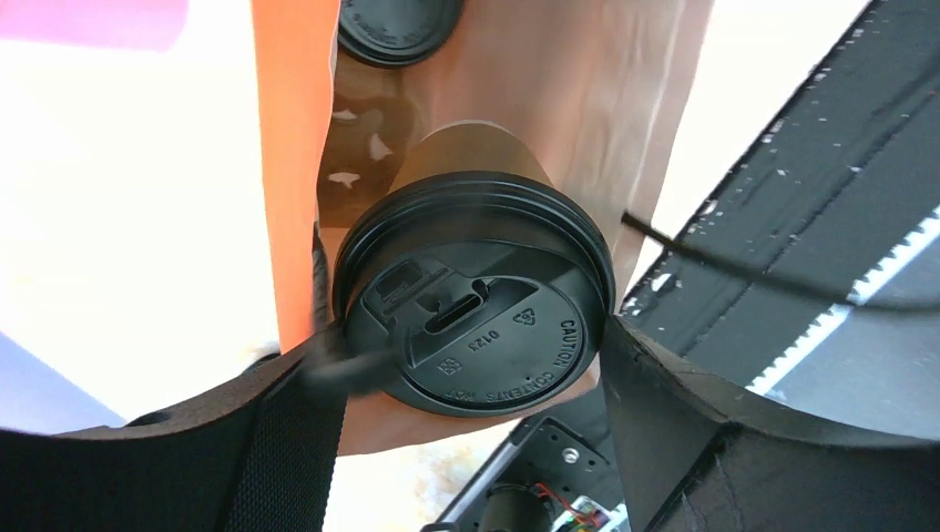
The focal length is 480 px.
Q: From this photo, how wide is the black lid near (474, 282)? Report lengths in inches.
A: around 3.2 inches
